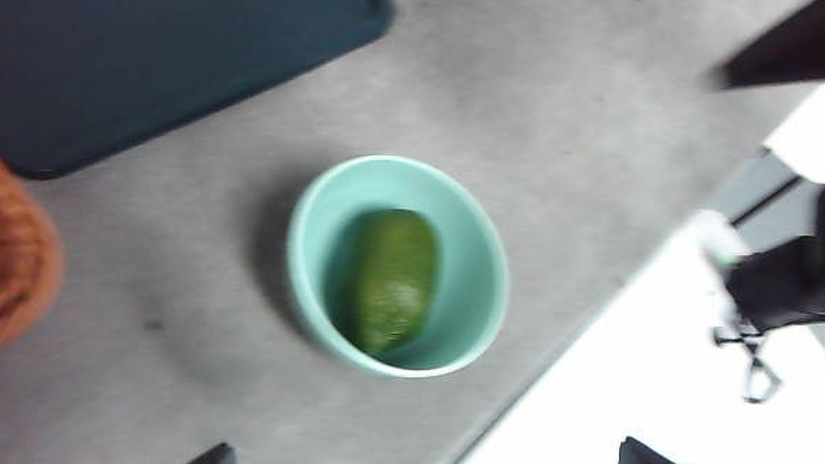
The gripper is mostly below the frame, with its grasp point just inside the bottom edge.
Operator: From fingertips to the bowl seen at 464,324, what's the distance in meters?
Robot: 0.229
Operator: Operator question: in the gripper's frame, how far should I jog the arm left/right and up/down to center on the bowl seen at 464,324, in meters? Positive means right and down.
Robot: (0.018, 0.062)
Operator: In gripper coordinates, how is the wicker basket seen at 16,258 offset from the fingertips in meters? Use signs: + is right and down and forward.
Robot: (-0.156, -0.003, 0.126)
